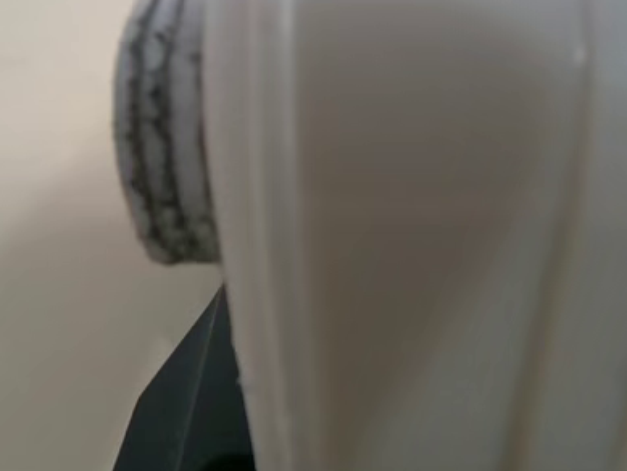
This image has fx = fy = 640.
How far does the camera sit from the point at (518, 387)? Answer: The depth is 66 mm.
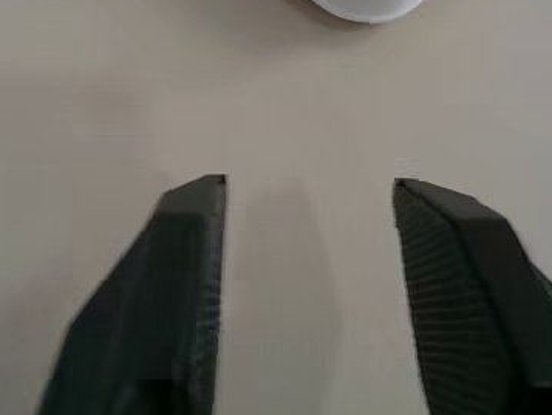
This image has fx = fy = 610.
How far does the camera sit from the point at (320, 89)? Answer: The depth is 148 mm.
